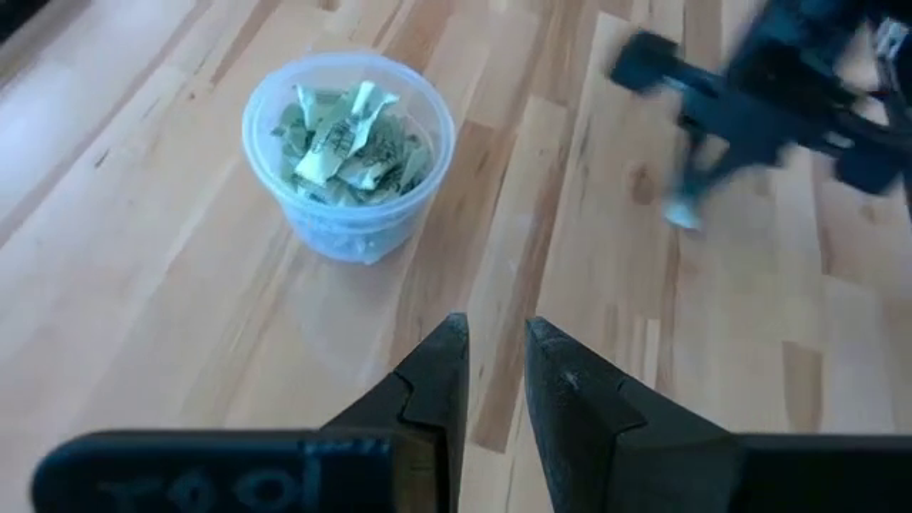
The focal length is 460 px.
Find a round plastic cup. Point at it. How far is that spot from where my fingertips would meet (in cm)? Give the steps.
Where the fingertips would meet: at (502, 342), depth ~ 11.0 cm
Round plastic cup: at (352, 234), depth ~ 24.2 cm
Ahead = object depth - fingertip depth = 24.2 - 11.0 = 13.2 cm
Right of the fingertips ~ -6.6 cm
Down from the fingertips ~ -3.3 cm
Straight-line distance = sqrt(ahead**2 + right**2 + down**2) = sqrt(13.2**2 + (-6.6)**2 + (-3.3)**2) = 15.1 cm
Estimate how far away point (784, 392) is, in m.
0.314
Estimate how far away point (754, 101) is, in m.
0.251
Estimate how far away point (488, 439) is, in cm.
26.6
